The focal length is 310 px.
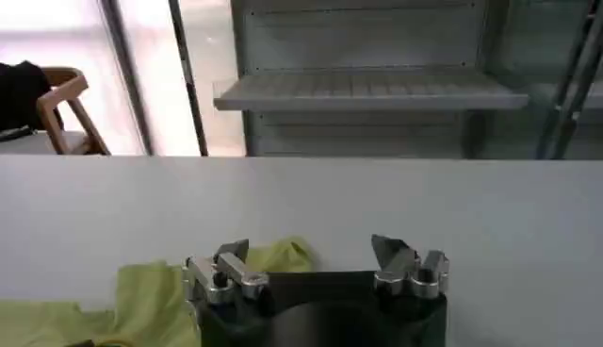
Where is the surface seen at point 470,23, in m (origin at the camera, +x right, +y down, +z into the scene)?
(0.589, -0.556, 1.099)

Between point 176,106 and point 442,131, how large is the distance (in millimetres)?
1315

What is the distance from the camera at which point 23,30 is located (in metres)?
1.588

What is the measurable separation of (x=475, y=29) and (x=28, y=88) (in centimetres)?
192.4

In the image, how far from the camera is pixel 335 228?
0.289 meters

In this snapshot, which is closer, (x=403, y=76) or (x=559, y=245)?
(x=559, y=245)

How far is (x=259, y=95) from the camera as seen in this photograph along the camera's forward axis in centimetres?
96.6

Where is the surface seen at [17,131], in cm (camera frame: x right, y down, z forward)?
(-137.1, -22.8, 147.1)

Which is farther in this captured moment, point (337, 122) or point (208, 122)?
point (208, 122)

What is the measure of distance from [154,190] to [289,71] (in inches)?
38.04

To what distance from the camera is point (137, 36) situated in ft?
4.951

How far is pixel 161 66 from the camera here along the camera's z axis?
5.122 ft

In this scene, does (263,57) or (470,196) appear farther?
(263,57)

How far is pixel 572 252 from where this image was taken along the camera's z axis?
0.820 ft

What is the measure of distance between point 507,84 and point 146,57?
1574 millimetres

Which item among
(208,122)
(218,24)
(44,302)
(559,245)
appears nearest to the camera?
(44,302)

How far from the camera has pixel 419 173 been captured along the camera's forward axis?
374 mm

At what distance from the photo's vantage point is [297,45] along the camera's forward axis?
1.208 m

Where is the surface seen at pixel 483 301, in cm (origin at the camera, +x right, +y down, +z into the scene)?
(12.3, 8.4, 21.3)

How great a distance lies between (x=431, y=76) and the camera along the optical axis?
105.8 centimetres

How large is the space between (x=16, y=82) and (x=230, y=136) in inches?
38.36

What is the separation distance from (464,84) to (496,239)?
86.6 cm

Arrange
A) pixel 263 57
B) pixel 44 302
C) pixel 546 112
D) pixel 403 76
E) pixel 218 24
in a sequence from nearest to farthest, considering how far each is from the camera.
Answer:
pixel 44 302, pixel 546 112, pixel 403 76, pixel 263 57, pixel 218 24
